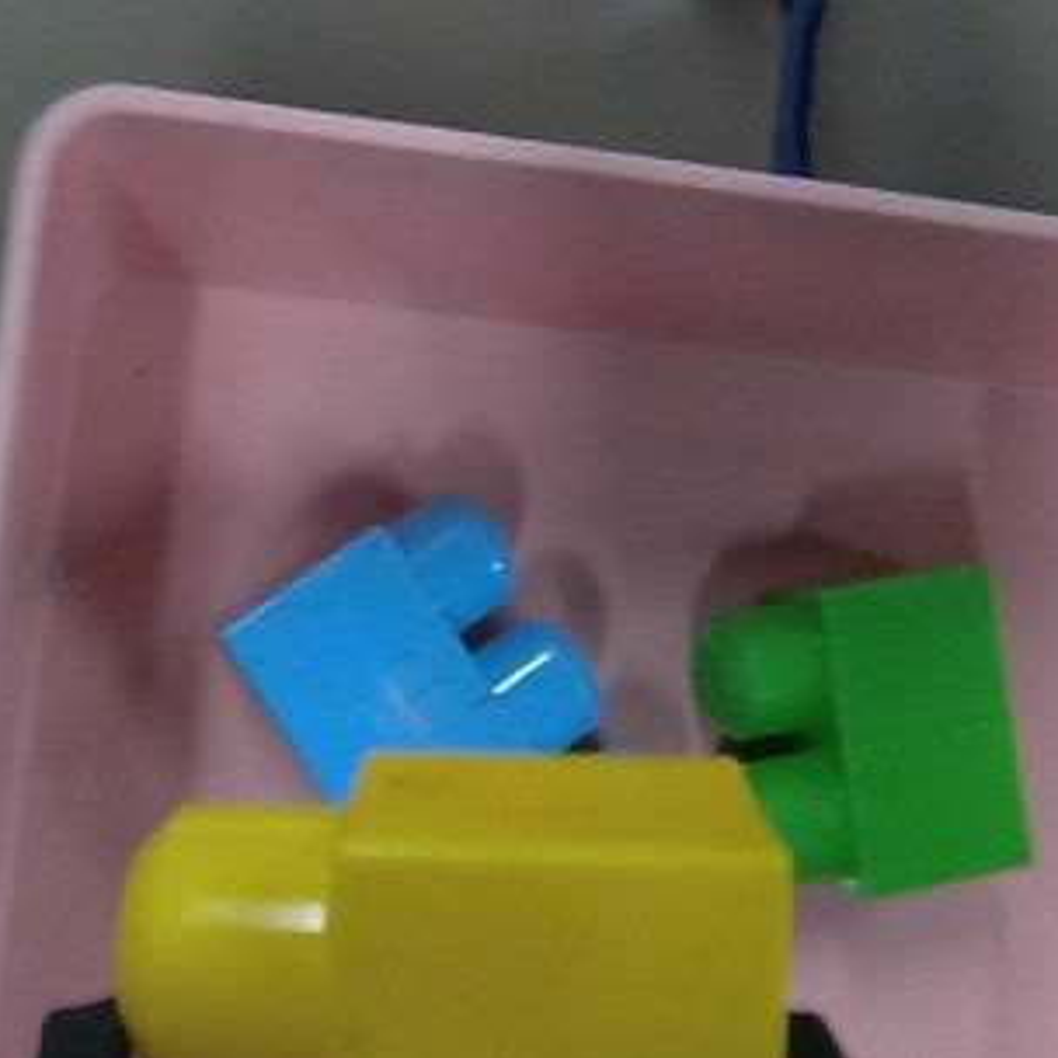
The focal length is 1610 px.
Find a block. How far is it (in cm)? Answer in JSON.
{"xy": [857, 701], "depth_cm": 32.9}
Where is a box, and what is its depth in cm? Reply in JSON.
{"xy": [718, 388], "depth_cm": 36.2}
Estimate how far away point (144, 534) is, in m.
0.34
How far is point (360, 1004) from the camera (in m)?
0.14
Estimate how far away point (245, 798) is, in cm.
34.2
